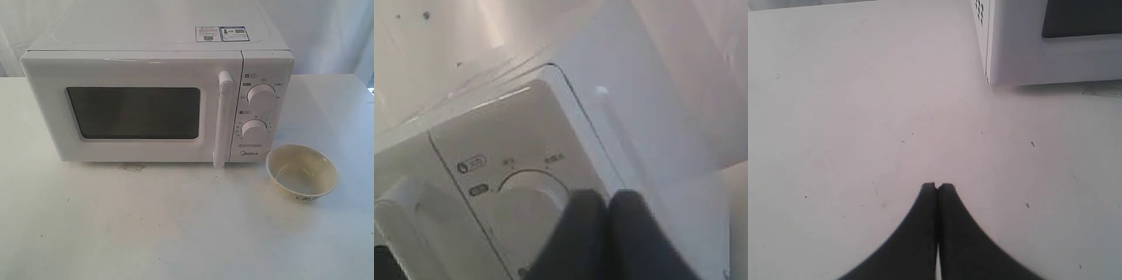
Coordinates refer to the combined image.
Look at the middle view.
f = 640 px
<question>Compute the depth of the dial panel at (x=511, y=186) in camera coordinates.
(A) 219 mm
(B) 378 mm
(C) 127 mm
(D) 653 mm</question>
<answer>(B)</answer>
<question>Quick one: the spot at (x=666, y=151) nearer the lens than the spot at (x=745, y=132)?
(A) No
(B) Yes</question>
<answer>(B)</answer>
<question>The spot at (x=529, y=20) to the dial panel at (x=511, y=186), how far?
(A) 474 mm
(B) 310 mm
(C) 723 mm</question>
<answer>(A)</answer>
